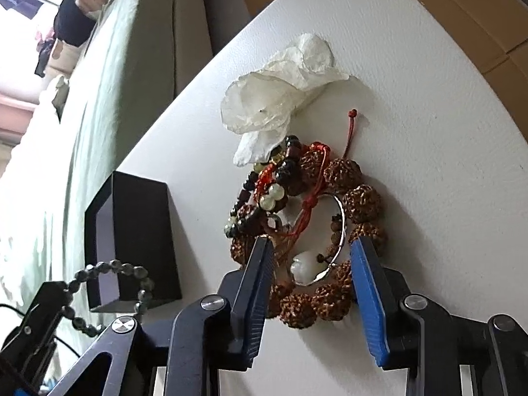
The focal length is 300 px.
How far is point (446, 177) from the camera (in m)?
0.126
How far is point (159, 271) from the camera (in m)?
0.224
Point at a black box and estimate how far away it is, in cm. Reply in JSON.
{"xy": [128, 216], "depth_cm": 22.4}
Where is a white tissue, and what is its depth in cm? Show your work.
Position in the image: (259, 105)
Endpoints: (236, 133), (327, 43)
Span in the image = √((327 - 236)² + (133 - 43)²) = 128 px
Actual span ≈ 8.3 cm
Distance = focal length × actual span / span in the image = 300 × 8.3 / 128 = 19.5 cm
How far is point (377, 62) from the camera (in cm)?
16.1
